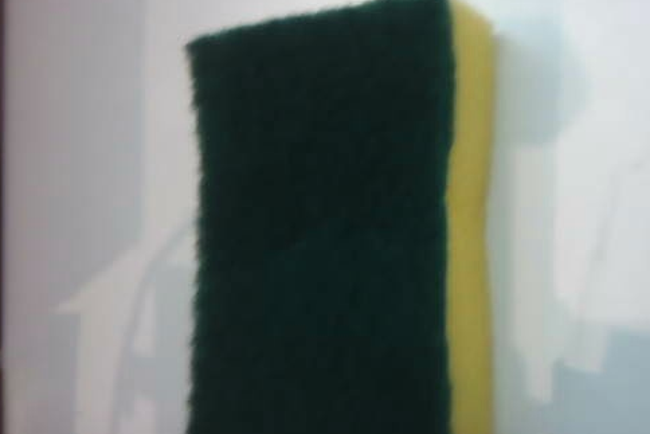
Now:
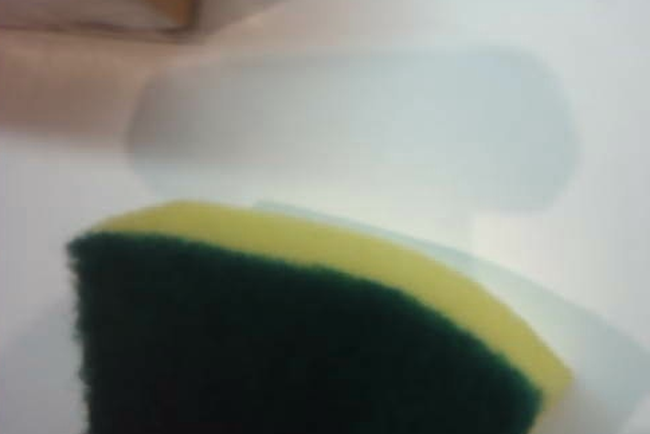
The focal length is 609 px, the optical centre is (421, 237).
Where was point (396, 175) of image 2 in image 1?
out of view
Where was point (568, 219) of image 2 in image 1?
out of view
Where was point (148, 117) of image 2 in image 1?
out of view
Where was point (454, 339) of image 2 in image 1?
moved
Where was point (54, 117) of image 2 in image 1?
out of view
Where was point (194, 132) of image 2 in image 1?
out of view
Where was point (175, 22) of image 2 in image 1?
out of view
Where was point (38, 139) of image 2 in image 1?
out of view
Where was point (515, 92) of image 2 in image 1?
out of view
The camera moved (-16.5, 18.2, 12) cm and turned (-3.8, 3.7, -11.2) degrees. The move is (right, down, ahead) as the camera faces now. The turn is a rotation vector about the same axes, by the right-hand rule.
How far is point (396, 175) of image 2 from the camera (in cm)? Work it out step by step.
Same point in image 1: out of view, so can't triangulate
Depth by eye ≈ 10.4 cm
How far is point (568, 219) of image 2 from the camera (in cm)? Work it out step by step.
Same point in image 1: out of view, so can't triangulate
Depth by eye ≈ 9.2 cm
